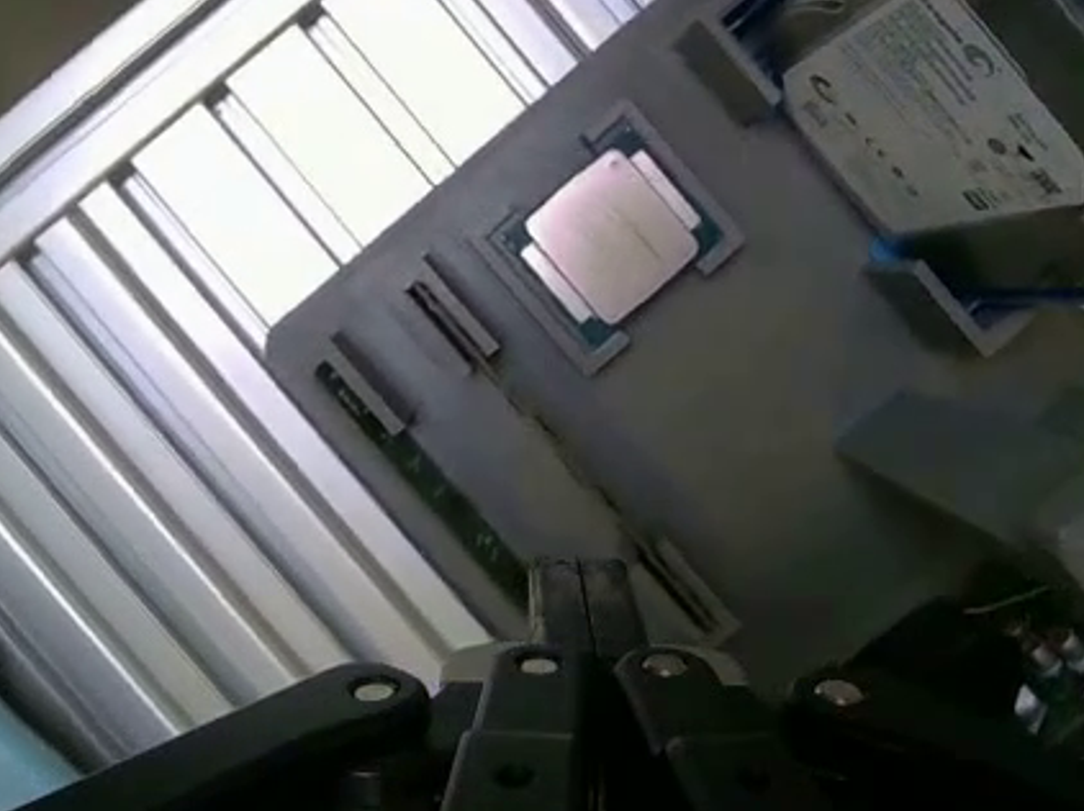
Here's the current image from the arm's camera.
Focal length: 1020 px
**Question:** Depth estimate for the square silver processor @ (610, 234), please. Measure in centimeters. Roughly is fine.
**Answer:** 30

**Question:** Tell me how wide the square silver processor @ (610, 234) is. Measure in centimeters. Roughly is fine.
**Answer:** 5

